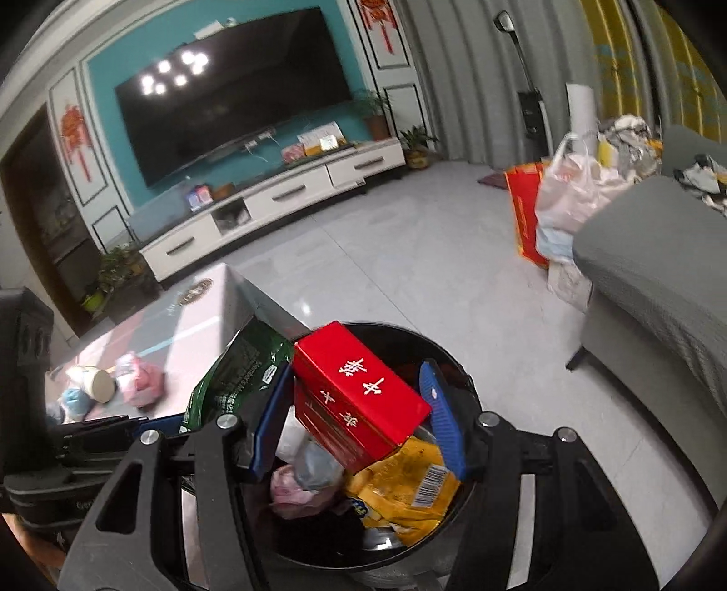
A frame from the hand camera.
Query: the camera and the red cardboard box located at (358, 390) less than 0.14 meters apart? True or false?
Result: True.
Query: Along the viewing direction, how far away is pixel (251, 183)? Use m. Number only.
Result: 1.68
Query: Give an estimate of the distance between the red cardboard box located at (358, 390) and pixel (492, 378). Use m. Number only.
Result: 0.65
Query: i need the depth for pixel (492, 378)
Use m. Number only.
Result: 0.62
